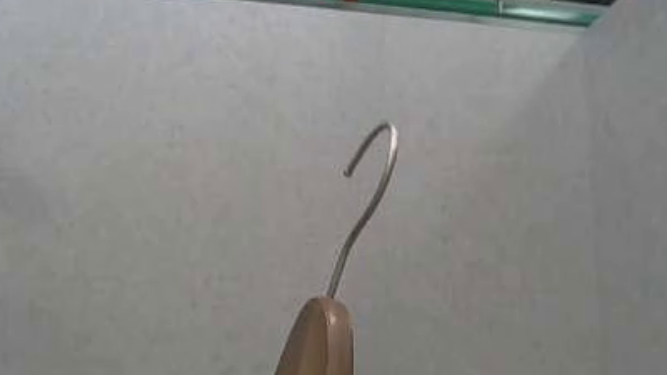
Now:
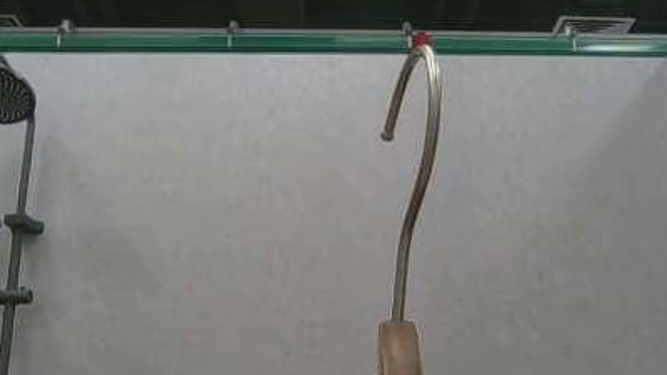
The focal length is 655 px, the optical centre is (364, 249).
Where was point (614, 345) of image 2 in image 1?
[510, 310]
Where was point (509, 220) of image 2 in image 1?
[421, 184]
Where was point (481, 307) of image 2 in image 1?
[388, 268]
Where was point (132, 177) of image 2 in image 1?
[35, 115]
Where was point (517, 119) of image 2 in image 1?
[436, 84]
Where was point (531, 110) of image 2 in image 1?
[450, 76]
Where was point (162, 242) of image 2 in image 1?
[66, 185]
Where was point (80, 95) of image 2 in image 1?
out of view
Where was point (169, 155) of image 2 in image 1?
[76, 94]
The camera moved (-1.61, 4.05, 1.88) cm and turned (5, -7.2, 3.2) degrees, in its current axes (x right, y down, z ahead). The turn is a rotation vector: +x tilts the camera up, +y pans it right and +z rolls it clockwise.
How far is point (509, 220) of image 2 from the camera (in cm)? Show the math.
Same point in image 1: (421, 184)
Lens distortion: small
Without the rotation = (421, 184) rotated by (-5, 7.2, -3.2) degrees = (503, 235)
Shift in y = 235 - 220 = 15 px
Pixels from centre = 235 - 249 = -14 px
Depth = (focal length * move down - pixels from centre * move ahead) / shift = (655 * 4.05 - (-14) * 1.88) / 15 = (2652.75 - (-26.32)) / 15 = 2679.07 / 15 = 178.6 cm
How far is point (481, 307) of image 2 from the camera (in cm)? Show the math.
Same point in image 1: (388, 268)
Lens distortion: small
Without the rotation = (388, 268) rotated by (-5, 7.2, -3.2) degrees = (474, 322)
Shift in y = 322 - 307 = 15 px
Pixels from centre = 322 - 249 = 73 px
Depth = (focal length * move down - pixels from centre * move ahead) / shift = (655 * 4.05 - 73 * 1.88) / 15 = (2652.75 - 137.24) / 15 = 2515.51 / 15 = 167.7 cm
